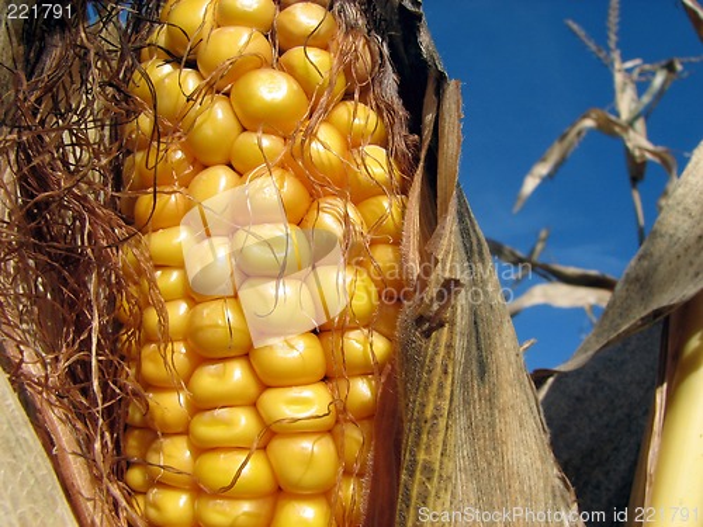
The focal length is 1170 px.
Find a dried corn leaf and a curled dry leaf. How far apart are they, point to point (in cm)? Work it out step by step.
Dried corn leaf: at (574, 139), depth ≈ 175.2 cm
Curled dry leaf: at (560, 297), depth ≈ 152.4 cm
Offset in the image plane ≈ 23.7 cm
Depth offset = 175.2 - 152.4 = 22.8 cm
Straight-line distance = sqrt(offset in the image plane^2 + depth offset^2) = sqrt(23.7^2 + 22.8^2) = 32.9 cm
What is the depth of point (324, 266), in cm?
88.9
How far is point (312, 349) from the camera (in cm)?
88.4
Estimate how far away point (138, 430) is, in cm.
91.7
